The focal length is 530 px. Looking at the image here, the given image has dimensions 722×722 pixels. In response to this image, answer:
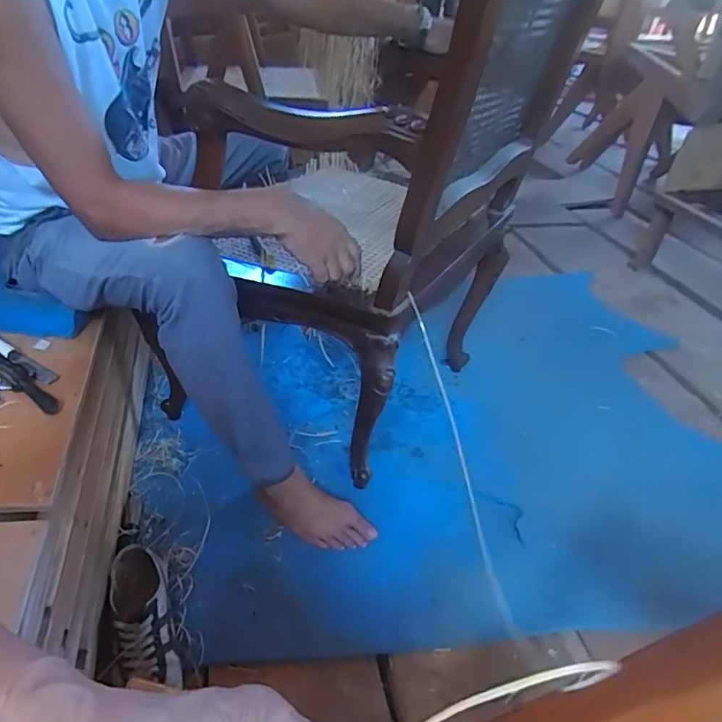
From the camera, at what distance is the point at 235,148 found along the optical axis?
1.13m

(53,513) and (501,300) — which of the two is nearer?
(53,513)

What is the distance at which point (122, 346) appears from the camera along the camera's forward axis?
0.97 meters

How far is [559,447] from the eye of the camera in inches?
45.20

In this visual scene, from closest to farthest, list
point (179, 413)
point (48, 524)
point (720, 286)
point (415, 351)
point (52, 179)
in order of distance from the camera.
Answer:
1. point (48, 524)
2. point (52, 179)
3. point (179, 413)
4. point (415, 351)
5. point (720, 286)

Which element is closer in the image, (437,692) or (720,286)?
(437,692)

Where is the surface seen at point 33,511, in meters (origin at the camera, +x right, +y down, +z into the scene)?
(-0.382, 0.176, 0.550)

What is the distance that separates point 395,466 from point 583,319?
771 mm

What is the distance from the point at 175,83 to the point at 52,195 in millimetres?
847

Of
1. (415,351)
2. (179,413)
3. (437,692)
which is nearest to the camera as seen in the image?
(437,692)

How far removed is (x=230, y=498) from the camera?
3.019ft

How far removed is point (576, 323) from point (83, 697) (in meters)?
1.50

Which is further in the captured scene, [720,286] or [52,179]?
[720,286]

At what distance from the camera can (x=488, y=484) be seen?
1037 mm

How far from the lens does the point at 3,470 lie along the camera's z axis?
0.58 metres

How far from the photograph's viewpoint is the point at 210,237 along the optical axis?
0.70 metres

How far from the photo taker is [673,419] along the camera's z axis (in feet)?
4.05

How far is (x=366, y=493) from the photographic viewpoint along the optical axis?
101.1 centimetres

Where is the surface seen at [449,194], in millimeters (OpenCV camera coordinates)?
(112, -221, 781)

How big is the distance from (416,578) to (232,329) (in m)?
0.50

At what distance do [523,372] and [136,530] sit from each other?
0.94 m

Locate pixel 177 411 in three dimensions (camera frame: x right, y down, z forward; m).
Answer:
(-0.405, 0.113, 1.101)

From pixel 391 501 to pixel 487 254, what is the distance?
1.717ft
